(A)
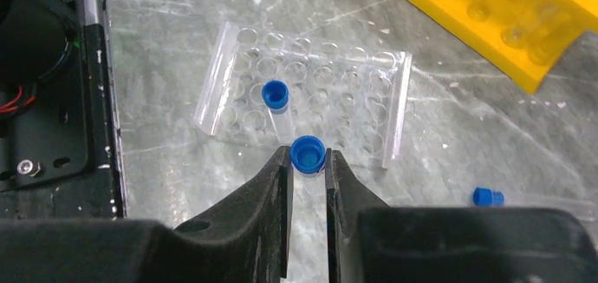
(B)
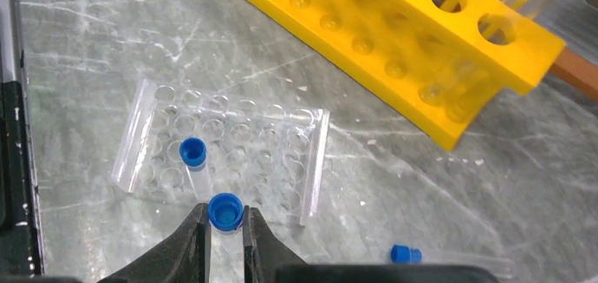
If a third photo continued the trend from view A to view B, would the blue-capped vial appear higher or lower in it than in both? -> lower
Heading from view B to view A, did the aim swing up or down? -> down
